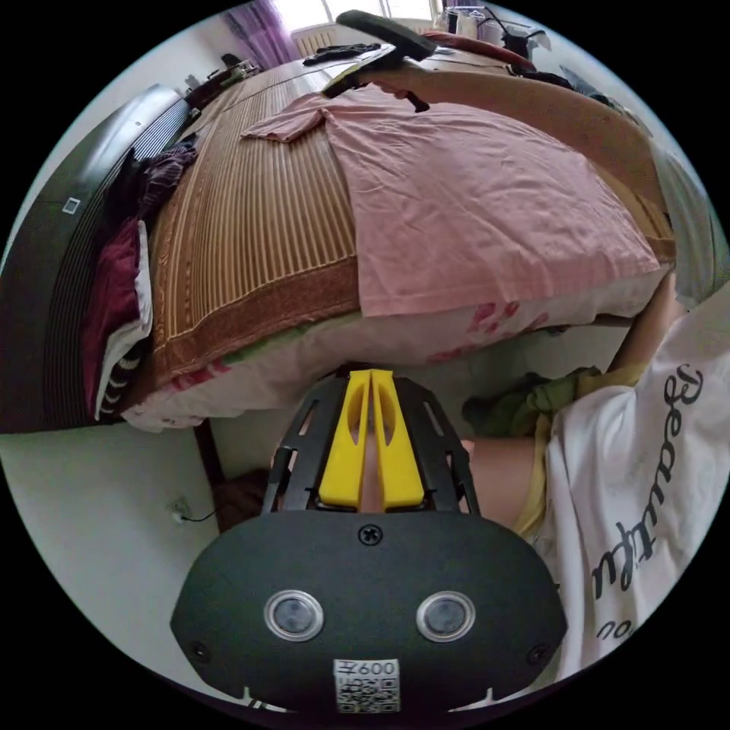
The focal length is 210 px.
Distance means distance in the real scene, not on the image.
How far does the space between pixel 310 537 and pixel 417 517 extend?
0.029m

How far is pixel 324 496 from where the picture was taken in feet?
0.207

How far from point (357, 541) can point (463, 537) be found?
0.093ft

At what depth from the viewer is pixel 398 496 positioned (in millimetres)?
63

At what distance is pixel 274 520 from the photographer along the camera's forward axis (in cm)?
4.8

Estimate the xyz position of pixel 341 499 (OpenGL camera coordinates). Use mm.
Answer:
(-9, -41, -63)

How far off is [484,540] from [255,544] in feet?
0.205

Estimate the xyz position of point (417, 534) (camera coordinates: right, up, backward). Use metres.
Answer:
(0.013, -0.042, -0.046)

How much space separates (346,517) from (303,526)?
0.040 feet

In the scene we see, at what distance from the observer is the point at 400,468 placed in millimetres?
72

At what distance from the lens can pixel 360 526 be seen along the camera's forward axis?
4.8cm

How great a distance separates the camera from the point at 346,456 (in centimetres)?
7.6

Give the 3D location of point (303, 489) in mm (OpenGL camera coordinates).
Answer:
(-22, -39, -64)

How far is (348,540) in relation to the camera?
0.045 meters

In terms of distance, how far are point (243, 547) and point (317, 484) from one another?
33 millimetres

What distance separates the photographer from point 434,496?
0.204 ft

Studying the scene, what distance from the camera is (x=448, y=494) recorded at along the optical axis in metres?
0.062

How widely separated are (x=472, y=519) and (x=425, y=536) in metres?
0.015
